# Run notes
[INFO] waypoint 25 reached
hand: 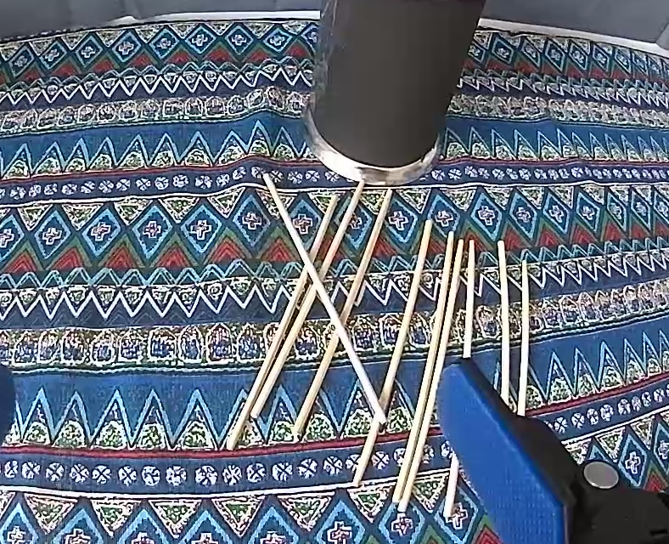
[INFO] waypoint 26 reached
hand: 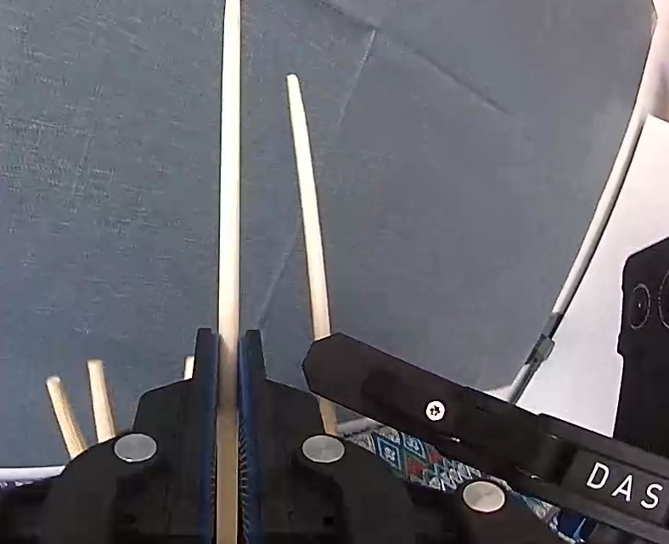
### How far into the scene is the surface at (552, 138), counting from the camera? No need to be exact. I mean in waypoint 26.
about 487mm

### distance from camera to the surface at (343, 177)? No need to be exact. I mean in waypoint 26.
about 303mm

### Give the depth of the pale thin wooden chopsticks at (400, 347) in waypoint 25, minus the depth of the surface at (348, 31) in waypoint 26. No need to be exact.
75mm

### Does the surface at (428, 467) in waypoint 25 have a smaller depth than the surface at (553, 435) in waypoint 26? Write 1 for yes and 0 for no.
0

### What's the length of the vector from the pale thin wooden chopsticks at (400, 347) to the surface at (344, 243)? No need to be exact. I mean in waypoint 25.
about 81mm

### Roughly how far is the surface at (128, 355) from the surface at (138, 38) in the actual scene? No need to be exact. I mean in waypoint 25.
about 308mm

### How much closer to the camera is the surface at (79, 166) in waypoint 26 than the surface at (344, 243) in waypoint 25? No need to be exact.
164mm

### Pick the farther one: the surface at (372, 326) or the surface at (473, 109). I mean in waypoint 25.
the surface at (473, 109)

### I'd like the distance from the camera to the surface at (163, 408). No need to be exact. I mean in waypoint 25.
about 286mm

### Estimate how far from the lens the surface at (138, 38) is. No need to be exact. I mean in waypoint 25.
about 430mm

